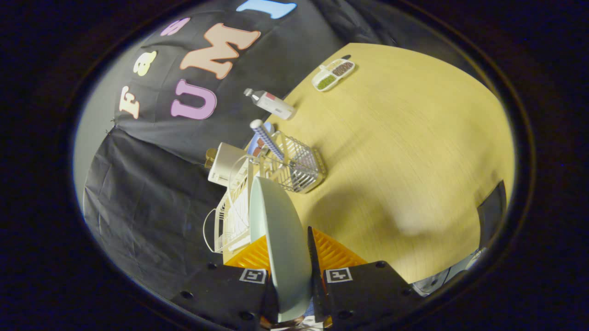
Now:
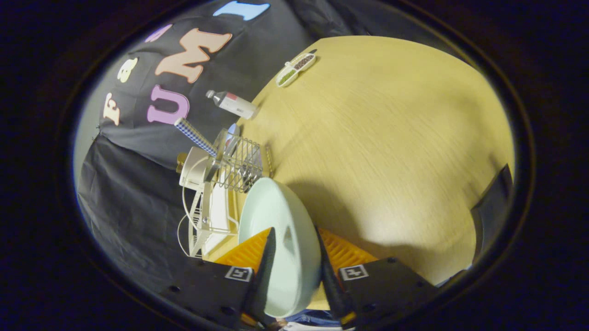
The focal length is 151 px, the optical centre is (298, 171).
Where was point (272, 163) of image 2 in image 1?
[323, 165]
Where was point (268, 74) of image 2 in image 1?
[298, 75]
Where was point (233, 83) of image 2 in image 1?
[262, 82]
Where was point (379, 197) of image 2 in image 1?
[420, 196]
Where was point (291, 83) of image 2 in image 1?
[332, 89]
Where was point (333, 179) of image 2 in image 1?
[386, 181]
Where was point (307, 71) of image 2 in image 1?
[347, 79]
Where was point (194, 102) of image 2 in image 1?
[222, 99]
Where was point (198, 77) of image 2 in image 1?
[227, 73]
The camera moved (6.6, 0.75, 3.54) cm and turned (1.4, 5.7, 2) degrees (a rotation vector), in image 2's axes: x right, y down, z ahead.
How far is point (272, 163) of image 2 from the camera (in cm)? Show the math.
Same point in image 1: (323, 165)
Lens distortion: small
With the camera's turn undone = (323, 165) rotated by (-1.4, -5.7, -2) degrees = (308, 168)
Parallax in x = 308 - 272 = 36 px
Pixels from centre = 308 - 298 = 10 px
Depth = (focal length × move right - pixels from centre × move ahead) / parallax = (151 × 6.6 - 10 × 3.54) / 36 = (996.6 - 35.4) / 36 = 961.2 / 36 = 26.7 cm
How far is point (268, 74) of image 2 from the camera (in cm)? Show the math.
Same point in image 1: (298, 75)
Lens distortion: too large to triangulate
Depth by eye ≈ 58.8 cm
